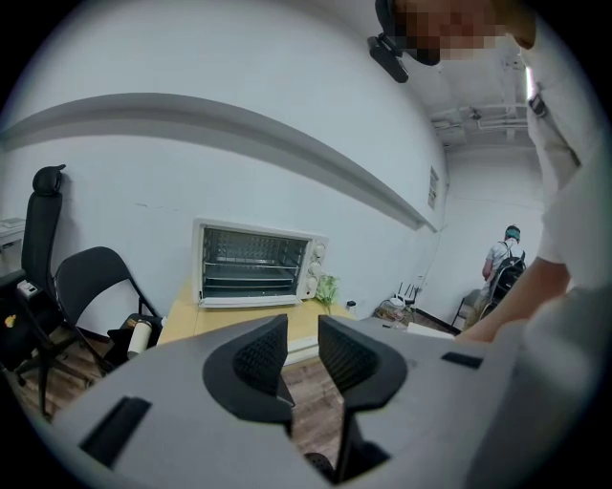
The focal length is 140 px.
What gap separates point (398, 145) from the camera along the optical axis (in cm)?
104.4

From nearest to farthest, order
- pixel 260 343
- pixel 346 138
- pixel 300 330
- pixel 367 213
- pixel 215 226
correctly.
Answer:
pixel 260 343 < pixel 215 226 < pixel 300 330 < pixel 346 138 < pixel 367 213

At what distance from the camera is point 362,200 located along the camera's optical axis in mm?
1154

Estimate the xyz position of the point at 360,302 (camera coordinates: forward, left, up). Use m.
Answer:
(1.470, -0.603, -0.650)

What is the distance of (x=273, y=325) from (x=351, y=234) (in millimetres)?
1154

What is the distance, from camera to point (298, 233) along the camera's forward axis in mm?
466

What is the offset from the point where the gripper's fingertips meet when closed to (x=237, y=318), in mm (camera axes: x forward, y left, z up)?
(267, 208, -170)

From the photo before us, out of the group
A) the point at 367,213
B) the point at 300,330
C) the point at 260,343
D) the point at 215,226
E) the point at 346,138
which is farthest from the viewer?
the point at 367,213

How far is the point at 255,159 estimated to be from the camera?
709 mm

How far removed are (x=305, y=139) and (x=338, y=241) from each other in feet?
2.419

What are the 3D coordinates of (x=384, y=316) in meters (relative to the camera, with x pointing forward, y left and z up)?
(1.560, -0.995, -0.918)

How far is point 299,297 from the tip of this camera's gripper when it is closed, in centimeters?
45.3

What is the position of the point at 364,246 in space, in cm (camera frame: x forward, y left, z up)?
(128.5, -55.4, -3.2)

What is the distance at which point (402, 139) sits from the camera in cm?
106.8

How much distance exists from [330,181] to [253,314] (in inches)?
36.50

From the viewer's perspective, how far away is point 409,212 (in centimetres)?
154.8

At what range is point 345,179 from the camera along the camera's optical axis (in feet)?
3.367

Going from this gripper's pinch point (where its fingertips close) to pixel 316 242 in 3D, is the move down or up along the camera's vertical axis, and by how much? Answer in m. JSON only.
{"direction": "up", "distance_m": 0.058}

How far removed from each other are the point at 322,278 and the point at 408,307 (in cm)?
182.4

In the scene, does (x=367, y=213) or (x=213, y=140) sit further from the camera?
(x=367, y=213)

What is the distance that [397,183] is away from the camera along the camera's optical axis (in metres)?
1.109

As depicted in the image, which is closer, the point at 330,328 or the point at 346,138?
the point at 330,328

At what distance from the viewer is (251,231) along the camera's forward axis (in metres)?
0.394

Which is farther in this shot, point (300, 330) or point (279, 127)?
point (279, 127)

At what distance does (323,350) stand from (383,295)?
6.610 ft

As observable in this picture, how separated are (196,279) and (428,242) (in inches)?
114.46

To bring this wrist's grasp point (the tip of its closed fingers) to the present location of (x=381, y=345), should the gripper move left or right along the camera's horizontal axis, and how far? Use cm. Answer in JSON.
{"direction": "right", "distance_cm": 2.6}
